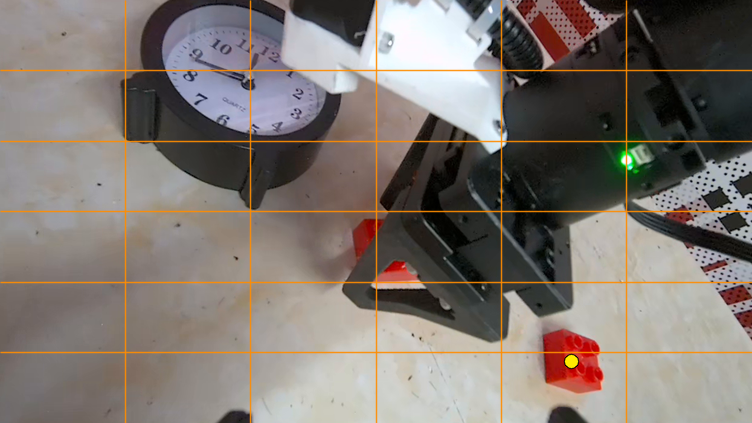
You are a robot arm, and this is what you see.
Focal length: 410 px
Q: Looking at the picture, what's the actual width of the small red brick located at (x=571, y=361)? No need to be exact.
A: About 4 cm
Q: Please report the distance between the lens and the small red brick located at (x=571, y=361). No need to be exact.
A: About 27 cm
